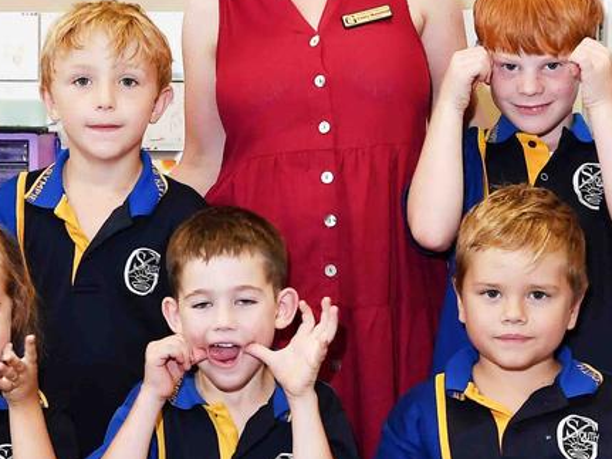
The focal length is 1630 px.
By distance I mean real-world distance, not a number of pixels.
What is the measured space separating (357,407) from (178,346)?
48 centimetres

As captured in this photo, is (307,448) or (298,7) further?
(298,7)

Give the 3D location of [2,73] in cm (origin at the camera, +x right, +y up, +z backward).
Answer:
(-68, 35, -358)

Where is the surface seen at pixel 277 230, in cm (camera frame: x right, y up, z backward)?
(-4, 0, -250)

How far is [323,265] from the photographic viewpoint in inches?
105

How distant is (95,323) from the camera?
102 inches

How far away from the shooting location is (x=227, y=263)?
7.75ft

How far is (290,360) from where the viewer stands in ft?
7.48

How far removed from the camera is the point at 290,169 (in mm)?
2680

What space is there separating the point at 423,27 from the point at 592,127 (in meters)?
0.38

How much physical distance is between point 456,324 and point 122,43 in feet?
2.27

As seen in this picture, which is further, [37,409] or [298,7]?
[298,7]

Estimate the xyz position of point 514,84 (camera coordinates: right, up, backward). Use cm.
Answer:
(33, 23, -265)

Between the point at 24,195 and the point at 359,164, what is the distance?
552mm

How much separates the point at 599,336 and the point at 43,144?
130cm

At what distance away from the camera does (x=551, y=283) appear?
2374 mm

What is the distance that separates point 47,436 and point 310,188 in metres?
0.62

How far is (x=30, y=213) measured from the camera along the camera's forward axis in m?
2.62

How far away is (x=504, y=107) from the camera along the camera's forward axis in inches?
106

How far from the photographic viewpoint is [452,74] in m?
2.54
